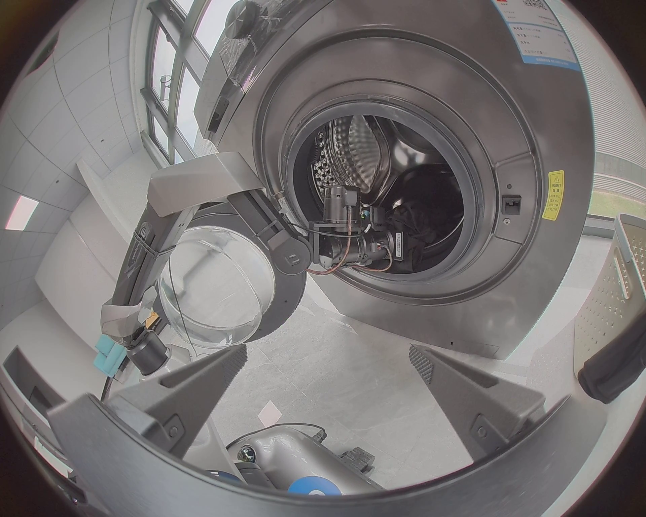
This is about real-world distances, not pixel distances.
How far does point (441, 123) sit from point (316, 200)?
0.985 ft

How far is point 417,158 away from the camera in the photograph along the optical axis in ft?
1.24

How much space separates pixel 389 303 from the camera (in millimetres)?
425

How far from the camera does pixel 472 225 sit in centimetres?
16.8

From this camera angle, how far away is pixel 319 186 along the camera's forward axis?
39.7 cm

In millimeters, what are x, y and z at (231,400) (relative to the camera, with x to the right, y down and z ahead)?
(-415, 645, 596)

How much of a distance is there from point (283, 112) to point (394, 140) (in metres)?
0.30

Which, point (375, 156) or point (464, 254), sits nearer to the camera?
point (464, 254)

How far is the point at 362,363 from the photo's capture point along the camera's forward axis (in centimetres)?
48.7

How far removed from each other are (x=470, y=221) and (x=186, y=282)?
55.5 cm

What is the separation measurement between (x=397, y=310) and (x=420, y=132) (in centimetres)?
40.2

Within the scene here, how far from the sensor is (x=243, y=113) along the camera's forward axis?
0.22 m

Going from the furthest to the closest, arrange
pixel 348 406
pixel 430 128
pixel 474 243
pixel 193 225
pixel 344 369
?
pixel 344 369
pixel 348 406
pixel 193 225
pixel 474 243
pixel 430 128

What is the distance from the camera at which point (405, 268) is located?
0.34 m

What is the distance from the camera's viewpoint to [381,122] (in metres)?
0.36

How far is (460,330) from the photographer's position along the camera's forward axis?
331mm

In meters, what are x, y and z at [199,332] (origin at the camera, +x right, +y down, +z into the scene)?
(-0.352, 0.211, 0.406)

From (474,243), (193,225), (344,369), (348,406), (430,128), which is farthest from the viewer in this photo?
(344,369)

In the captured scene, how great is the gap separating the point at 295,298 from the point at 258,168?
1.102 ft

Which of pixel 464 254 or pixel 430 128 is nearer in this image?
pixel 430 128

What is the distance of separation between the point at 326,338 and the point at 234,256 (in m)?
0.45

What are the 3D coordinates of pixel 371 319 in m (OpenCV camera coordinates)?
(0.156, 0.199, 0.541)

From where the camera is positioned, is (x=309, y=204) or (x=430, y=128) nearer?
(x=430, y=128)
